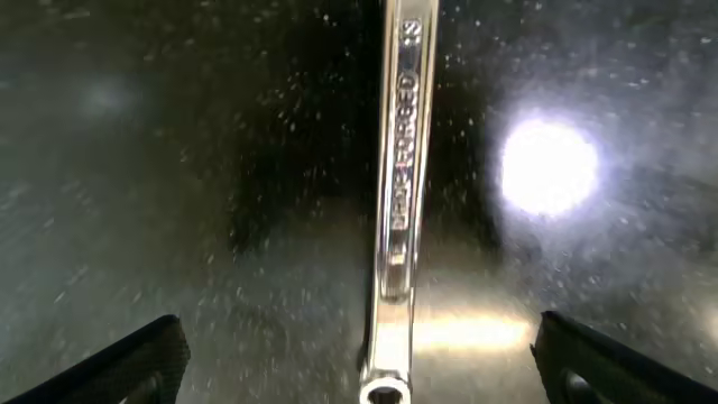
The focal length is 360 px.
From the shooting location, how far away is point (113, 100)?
3.81 inches

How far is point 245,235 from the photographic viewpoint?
0.112 m

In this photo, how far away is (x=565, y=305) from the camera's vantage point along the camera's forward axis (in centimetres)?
11.7

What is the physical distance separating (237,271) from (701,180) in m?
0.137

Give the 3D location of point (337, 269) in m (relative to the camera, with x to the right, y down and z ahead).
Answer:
(-0.004, 0.021, 0.116)

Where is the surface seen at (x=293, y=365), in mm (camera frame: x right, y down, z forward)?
(-21, 60, 133)

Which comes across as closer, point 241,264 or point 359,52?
point 359,52

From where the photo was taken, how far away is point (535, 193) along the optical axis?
0.102m

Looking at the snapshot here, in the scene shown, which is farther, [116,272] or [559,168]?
[116,272]

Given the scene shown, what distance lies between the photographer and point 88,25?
0.089m

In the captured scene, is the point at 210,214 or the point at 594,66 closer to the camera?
the point at 594,66

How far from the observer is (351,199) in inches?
4.15

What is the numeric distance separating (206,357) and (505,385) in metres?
0.110

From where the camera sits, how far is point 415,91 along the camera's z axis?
0.087 meters

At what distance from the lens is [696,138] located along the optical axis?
0.094 metres

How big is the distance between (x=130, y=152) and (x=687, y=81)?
14.6 cm

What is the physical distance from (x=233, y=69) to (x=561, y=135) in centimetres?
8.7
